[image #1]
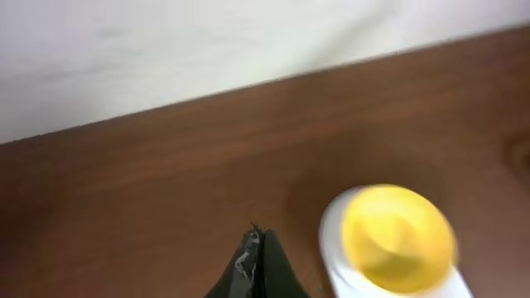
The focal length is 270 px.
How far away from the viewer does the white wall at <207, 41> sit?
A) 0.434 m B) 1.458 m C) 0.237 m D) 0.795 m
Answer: A
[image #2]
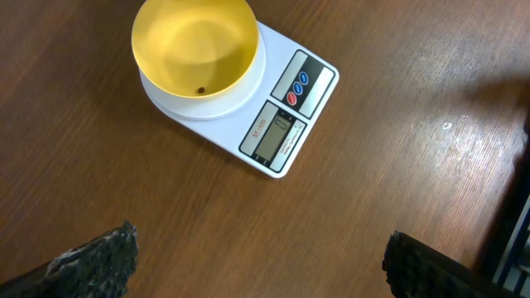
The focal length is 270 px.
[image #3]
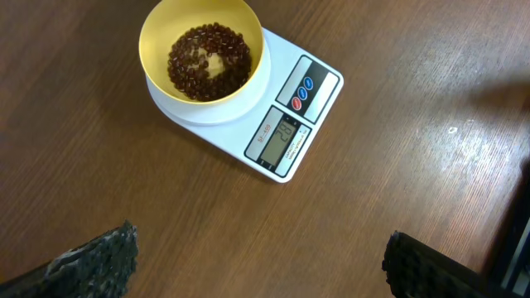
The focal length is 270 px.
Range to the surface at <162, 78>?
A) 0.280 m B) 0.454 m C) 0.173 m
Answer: A
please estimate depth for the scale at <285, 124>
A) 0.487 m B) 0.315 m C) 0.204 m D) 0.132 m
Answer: B
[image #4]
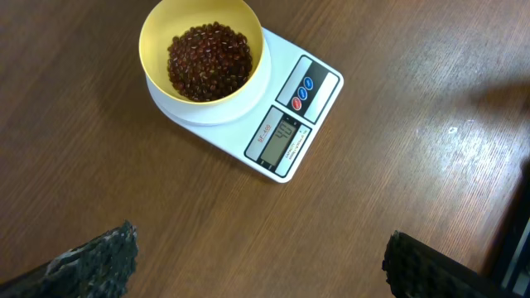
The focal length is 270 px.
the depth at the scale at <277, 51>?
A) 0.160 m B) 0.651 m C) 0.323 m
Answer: C
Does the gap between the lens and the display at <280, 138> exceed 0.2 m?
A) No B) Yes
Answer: B
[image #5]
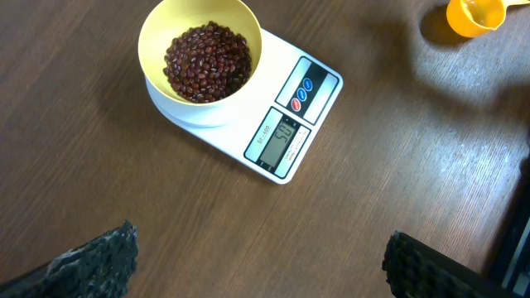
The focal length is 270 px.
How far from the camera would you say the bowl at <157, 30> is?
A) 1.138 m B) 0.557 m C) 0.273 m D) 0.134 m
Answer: C
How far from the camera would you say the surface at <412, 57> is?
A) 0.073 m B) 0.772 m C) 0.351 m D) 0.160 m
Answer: C
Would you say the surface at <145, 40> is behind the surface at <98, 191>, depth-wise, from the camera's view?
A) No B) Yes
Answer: A
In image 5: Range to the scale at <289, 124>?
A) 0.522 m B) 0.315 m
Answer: B
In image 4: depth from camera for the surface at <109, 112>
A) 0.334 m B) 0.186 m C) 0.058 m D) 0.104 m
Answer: A
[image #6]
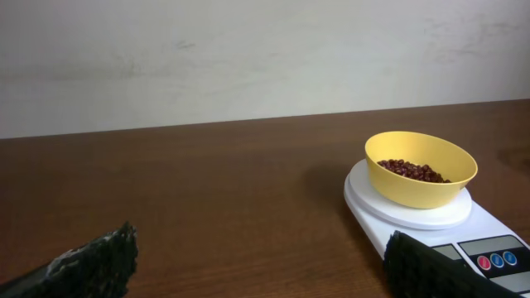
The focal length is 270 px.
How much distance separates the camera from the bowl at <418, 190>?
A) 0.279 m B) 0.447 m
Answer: A
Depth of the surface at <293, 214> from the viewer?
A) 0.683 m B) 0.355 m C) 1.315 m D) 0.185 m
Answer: B
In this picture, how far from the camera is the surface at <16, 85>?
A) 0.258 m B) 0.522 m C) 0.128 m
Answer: B
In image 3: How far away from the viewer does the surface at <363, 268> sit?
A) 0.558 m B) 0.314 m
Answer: B
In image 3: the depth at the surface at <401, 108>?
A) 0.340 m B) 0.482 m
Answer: A
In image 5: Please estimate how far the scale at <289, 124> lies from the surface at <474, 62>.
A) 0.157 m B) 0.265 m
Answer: B
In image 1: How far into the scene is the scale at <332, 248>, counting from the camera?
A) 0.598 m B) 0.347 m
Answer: B
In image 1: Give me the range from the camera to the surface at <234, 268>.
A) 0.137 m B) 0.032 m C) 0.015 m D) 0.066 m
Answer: D
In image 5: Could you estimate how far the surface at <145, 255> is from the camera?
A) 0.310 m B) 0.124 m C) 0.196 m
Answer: A
